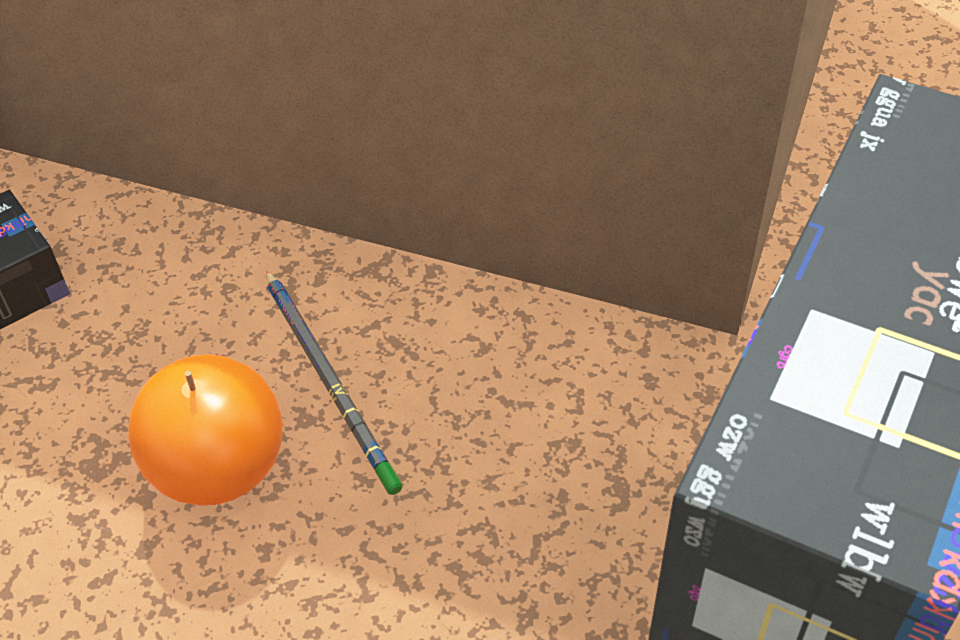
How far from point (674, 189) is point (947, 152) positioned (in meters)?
0.187

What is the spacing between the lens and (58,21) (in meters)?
0.599

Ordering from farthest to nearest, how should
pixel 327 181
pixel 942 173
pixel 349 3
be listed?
1. pixel 327 181
2. pixel 349 3
3. pixel 942 173

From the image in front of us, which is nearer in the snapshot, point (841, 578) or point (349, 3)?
point (841, 578)

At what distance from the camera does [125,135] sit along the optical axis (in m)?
0.646

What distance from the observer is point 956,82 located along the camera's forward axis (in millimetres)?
707

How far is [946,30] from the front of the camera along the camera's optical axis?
734mm

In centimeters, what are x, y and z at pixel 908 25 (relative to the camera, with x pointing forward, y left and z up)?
(73.8, -24.2, 16.6)

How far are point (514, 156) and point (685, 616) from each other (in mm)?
273

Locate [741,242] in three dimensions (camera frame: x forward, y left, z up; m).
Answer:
(0.555, -0.111, 0.033)

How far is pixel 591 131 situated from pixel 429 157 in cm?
8.2

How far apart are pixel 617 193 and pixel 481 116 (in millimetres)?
67

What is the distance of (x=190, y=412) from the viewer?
512mm

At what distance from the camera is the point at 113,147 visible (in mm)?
657

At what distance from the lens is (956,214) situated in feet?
1.147

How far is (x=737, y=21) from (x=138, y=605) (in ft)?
1.059

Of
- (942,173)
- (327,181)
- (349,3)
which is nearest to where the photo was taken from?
(942,173)

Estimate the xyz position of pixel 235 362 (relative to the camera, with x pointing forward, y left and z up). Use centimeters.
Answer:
(53.7, 10.0, -1.7)

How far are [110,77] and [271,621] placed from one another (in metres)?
0.270

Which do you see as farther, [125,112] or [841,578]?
[125,112]

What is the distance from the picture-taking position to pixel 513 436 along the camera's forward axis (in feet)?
1.867

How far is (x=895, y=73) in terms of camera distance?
713 mm
